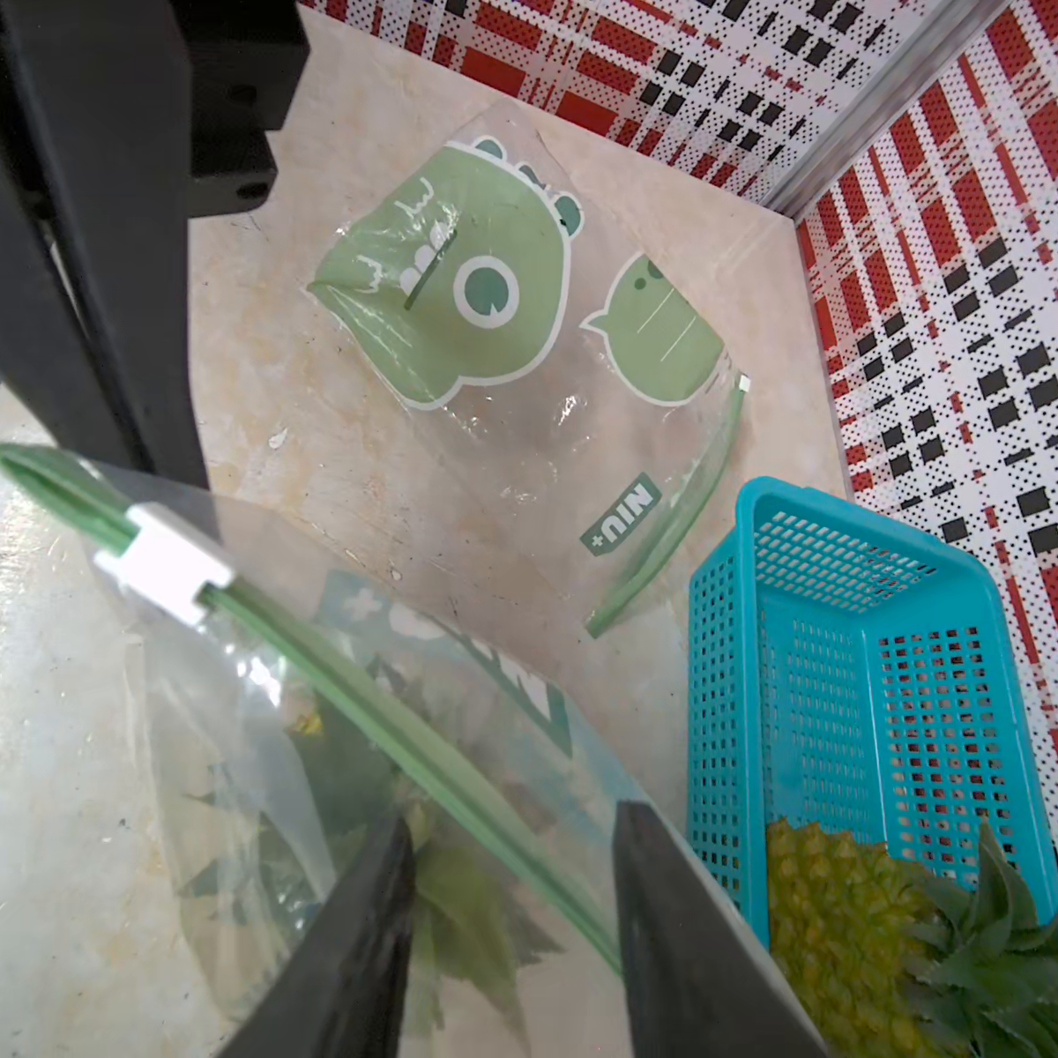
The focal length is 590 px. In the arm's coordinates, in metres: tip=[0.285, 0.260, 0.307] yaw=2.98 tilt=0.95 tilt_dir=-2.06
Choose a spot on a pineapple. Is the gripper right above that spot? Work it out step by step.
Pineapple: pixel (922, 967)
Spot straight below the gripper: (301, 818)
Error right in the image ≈ 0.265 m
Error up in the image ≈ -0.055 m
Image right, in the arm's axes = (cos(yaw), sin(yaw)) = (cos(2.98), sin(2.98)) = (-0.987, 0.161)
Image up, in the arm's axes = (-sin(yaw), cos(yaw)) = (-0.161, -0.987)
Move = error right · image right + error up · image up = 0.265 · (-0.987, 0.161) + (-0.055) · (-0.161, -0.987) = (-0.253, 0.097) m
New position = tip + move = (0.285, 0.260) + (-0.253, 0.097) = (0.032, 0.357) m
Length of the move = √((-0.253)² + 0.097²) = 0.271 m
Lined up (within 0.02 m)? 0.271 ≥ 0.02, so no
